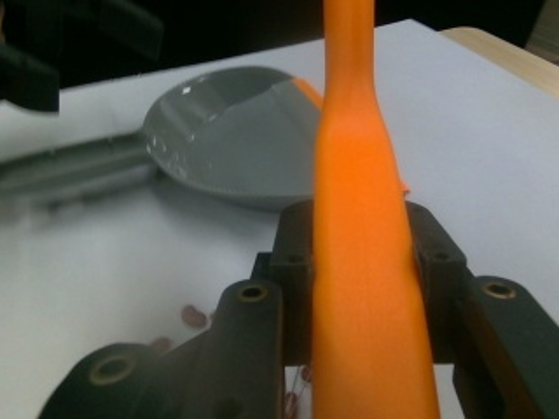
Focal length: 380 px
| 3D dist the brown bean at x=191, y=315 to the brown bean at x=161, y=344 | 19 millimetres |
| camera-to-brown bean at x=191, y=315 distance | 192 millimetres |
